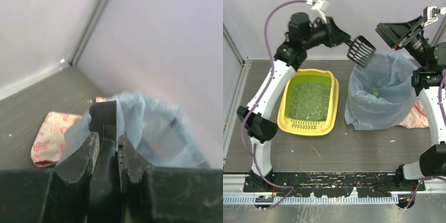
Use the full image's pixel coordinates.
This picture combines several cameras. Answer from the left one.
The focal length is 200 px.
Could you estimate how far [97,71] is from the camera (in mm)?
825

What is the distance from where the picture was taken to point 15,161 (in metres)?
0.511

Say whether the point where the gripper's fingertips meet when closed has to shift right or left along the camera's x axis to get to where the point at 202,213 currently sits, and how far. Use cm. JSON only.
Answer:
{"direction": "right", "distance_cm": 1.7}

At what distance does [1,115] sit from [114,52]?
0.433 meters

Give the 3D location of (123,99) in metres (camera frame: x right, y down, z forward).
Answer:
(0.021, -0.022, 0.363)

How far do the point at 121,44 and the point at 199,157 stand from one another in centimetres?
47.7

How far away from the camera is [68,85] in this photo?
2.465 ft

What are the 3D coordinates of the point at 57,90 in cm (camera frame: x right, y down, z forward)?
(-19.2, -7.3, 71.2)

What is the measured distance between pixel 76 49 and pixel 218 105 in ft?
1.834

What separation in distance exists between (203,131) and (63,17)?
60.1cm

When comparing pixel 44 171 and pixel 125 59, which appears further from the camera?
pixel 125 59

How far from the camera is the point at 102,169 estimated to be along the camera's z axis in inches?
3.50

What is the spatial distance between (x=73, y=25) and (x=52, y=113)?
0.301m

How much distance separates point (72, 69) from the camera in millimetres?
814

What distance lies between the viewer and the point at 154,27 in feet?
2.060

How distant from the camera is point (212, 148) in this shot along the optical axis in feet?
2.418

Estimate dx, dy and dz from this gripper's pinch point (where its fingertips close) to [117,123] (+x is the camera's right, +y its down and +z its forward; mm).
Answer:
(9, -7, 38)

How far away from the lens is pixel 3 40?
1.550ft

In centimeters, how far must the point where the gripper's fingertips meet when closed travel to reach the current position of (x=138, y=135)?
23.5

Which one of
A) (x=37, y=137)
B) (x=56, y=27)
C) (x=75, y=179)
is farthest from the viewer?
(x=56, y=27)

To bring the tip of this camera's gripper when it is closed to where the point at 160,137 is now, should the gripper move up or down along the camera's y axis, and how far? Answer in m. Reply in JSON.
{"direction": "down", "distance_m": 0.034}

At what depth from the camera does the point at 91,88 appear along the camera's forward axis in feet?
2.621

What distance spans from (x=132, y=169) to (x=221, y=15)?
23.60 inches

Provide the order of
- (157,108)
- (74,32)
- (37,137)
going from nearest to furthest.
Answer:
(157,108), (37,137), (74,32)

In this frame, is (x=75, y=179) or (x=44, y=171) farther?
(x=75, y=179)

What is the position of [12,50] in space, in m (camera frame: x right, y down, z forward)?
(-0.260, -0.160, 0.523)
